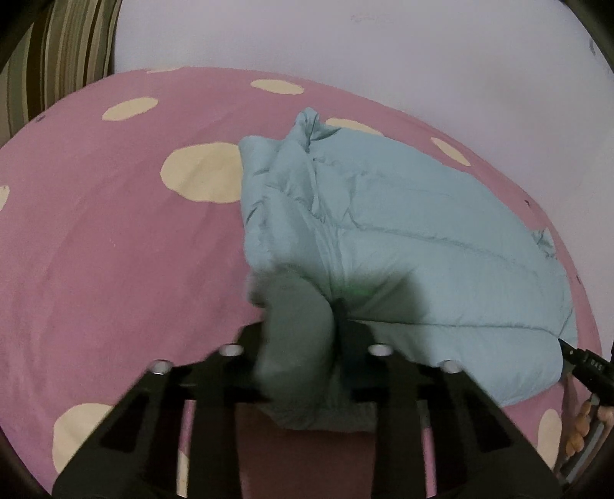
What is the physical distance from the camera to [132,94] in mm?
294

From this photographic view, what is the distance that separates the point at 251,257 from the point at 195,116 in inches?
10.01

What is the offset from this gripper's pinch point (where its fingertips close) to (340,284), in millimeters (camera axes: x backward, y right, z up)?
(-6, 19, 15)

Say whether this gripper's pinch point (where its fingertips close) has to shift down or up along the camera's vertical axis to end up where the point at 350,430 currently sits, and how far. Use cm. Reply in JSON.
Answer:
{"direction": "down", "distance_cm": 5.5}

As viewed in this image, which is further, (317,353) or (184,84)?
(184,84)

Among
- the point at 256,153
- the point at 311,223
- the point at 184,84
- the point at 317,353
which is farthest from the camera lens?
the point at 184,84

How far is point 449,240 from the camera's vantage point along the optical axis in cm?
17.0

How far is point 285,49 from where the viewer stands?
44.2cm

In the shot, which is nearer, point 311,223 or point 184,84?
point 311,223

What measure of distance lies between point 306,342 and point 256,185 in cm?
12.3

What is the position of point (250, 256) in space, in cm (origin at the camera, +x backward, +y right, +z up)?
(-13.2, -3.2, -0.4)

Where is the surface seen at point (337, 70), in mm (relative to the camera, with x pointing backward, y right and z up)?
(-473, 76, 456)

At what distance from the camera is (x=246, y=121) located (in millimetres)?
271

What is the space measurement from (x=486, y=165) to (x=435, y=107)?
0.217m

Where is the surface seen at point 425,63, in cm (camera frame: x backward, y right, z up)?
(-41.0, 30.3, 47.7)

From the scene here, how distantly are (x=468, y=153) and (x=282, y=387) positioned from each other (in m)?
0.675

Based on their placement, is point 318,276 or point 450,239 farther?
point 450,239

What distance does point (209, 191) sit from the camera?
0.180 metres

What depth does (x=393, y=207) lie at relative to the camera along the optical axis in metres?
0.180

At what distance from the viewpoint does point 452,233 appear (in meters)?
0.175

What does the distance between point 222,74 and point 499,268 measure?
61.4 cm

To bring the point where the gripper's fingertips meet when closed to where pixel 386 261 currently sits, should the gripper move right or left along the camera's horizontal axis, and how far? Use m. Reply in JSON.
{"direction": "right", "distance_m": 0.050}

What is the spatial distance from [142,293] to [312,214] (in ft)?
0.406

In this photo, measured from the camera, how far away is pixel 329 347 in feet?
0.265

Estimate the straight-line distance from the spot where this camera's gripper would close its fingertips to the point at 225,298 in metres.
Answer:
0.048

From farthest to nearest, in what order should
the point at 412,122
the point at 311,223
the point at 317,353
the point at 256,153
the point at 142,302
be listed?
the point at 412,122, the point at 256,153, the point at 311,223, the point at 142,302, the point at 317,353

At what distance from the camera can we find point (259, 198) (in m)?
0.158
